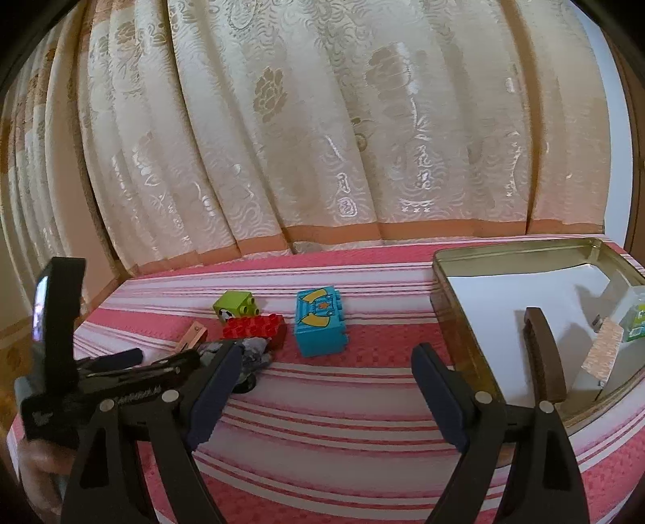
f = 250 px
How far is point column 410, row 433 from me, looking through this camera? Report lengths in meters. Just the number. 0.135
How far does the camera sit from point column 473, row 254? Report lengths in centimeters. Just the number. 23.1
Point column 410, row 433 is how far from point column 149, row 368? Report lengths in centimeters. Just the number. 18.0
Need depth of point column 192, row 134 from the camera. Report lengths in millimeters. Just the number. 306
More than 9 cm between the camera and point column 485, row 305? yes
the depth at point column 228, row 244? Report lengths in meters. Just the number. 0.421
